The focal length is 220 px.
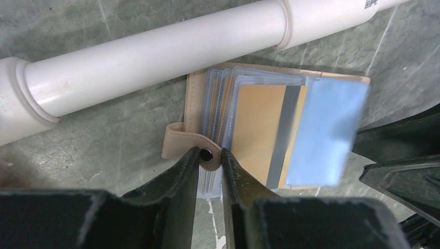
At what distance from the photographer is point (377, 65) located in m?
0.20

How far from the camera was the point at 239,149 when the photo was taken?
15.4 centimetres

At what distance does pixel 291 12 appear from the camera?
114mm

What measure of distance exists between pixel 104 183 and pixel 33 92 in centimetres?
7.7

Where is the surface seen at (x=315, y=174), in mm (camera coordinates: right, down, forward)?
(84, 42, 193)

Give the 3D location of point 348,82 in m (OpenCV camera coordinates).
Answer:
(0.100, -0.033, 0.171)

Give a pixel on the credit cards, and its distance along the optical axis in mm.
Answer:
(210, 183), 158 mm

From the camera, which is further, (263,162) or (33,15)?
(263,162)

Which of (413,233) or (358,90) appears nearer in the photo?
(358,90)

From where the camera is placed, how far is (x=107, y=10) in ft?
0.37

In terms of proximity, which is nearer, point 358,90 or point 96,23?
point 96,23

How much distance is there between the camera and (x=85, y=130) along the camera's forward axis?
0.427 feet

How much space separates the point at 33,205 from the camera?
3.3 centimetres

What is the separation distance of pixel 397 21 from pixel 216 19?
17.5 cm

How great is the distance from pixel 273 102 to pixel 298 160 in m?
0.06

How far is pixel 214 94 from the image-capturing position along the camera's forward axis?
14.4cm

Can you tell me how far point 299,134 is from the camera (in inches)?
6.75

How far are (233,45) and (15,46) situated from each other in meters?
0.10
